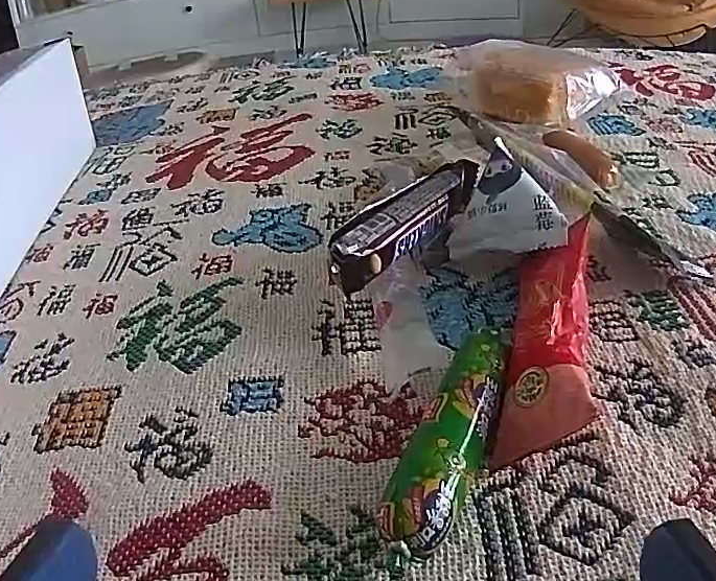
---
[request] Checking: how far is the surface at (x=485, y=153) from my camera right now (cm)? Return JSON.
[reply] {"result_cm": 38.1}
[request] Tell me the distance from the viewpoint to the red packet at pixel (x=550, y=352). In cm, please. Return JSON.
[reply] {"result_cm": 21.6}
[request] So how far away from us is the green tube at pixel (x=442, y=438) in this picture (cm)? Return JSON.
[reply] {"result_cm": 19.6}
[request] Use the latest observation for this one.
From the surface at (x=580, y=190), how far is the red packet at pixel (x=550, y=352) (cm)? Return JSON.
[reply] {"result_cm": 14.0}
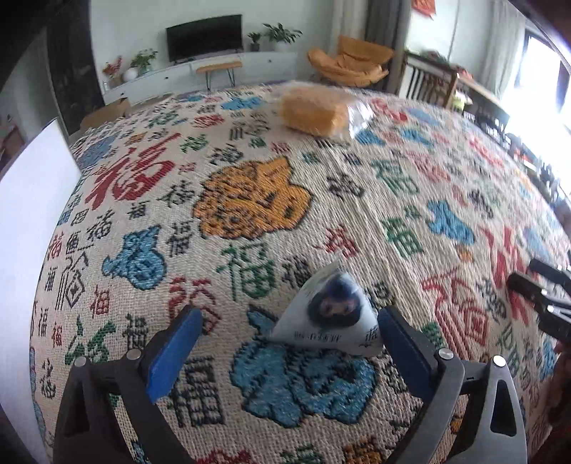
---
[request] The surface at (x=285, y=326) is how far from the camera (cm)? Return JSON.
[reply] {"result_cm": 9.9}
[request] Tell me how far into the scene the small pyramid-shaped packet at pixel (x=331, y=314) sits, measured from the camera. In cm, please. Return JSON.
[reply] {"result_cm": 9.2}
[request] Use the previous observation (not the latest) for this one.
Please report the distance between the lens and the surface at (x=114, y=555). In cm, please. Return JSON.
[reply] {"result_cm": 18.9}
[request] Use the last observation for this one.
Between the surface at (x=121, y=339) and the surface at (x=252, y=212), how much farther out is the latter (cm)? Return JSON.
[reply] {"result_cm": 6.1}
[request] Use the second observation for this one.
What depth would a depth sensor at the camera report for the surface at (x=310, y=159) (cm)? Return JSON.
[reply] {"result_cm": 20.1}
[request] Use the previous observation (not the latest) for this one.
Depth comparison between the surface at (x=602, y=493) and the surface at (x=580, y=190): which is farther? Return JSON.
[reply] {"result": "surface at (x=580, y=190)"}
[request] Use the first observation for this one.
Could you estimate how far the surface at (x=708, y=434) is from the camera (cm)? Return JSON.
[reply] {"result_cm": 20.8}
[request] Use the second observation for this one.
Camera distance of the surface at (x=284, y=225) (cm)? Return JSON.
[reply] {"result_cm": 15.3}
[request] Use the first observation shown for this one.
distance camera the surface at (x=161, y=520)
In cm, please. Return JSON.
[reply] {"result_cm": 20.0}
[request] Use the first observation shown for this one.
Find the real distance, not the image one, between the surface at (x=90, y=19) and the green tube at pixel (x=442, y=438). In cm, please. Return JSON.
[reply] {"result_cm": 305.3}
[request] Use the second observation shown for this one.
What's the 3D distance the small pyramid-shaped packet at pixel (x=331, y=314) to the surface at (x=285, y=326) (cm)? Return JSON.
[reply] {"result_cm": 2.3}
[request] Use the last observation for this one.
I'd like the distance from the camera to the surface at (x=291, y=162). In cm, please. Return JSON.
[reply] {"result_cm": 19.6}
